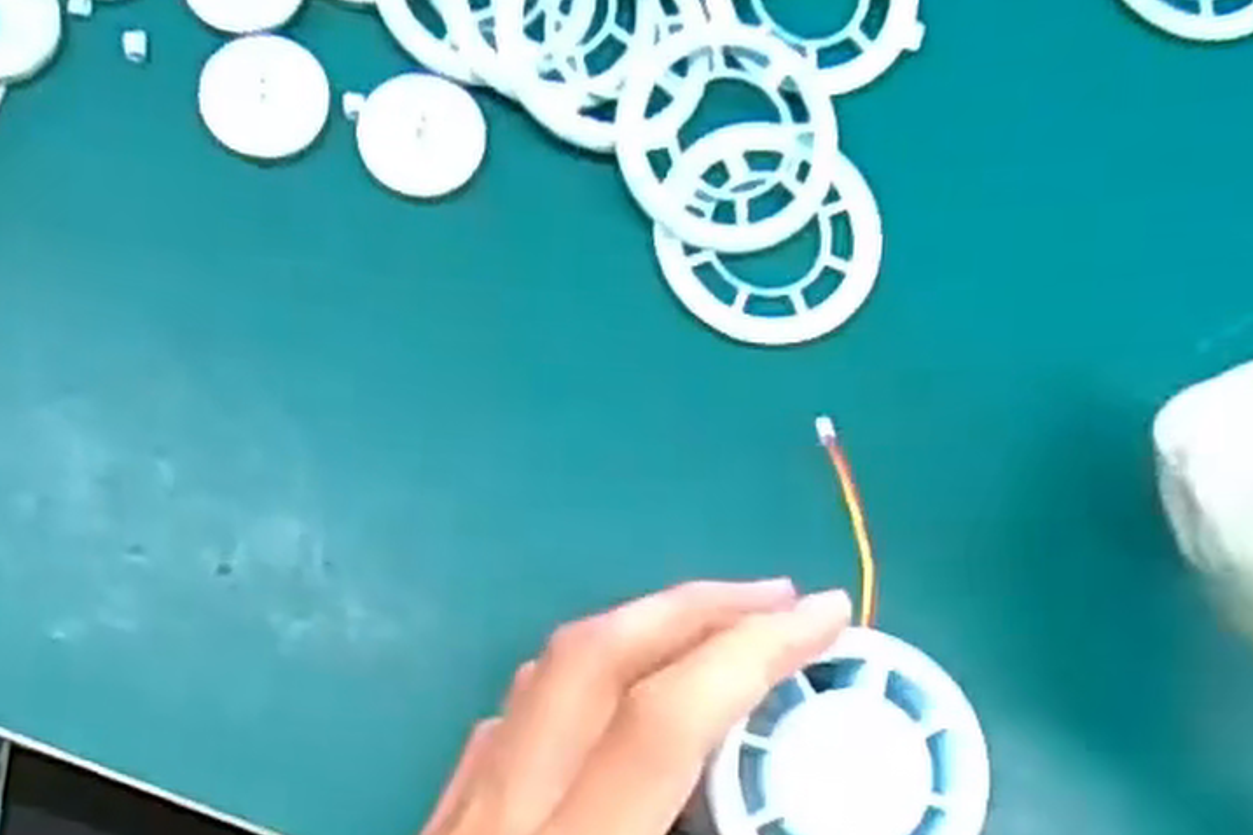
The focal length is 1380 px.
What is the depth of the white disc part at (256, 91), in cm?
34.6
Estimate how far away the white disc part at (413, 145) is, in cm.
34.9
